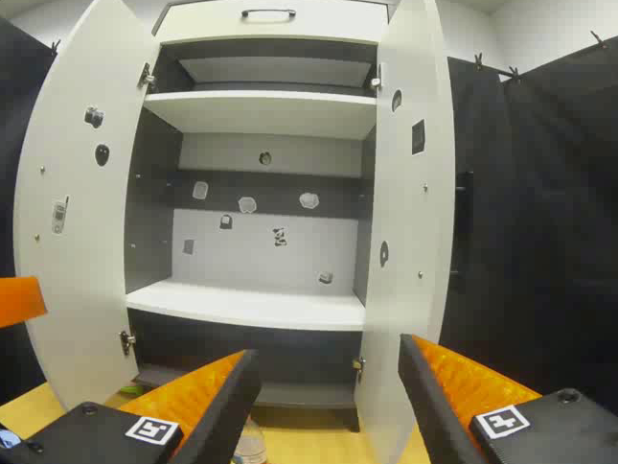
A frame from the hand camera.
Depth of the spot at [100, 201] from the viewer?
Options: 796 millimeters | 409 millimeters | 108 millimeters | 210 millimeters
409 millimeters
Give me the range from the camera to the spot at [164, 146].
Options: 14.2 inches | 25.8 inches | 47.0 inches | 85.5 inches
25.8 inches
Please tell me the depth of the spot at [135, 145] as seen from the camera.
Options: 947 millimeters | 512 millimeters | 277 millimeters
512 millimeters
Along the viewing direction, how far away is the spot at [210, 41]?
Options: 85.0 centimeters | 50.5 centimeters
50.5 centimeters
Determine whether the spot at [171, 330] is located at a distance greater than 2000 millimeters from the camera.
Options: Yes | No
No
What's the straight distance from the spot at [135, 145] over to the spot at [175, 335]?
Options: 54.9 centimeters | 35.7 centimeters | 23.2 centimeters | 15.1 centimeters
54.9 centimeters
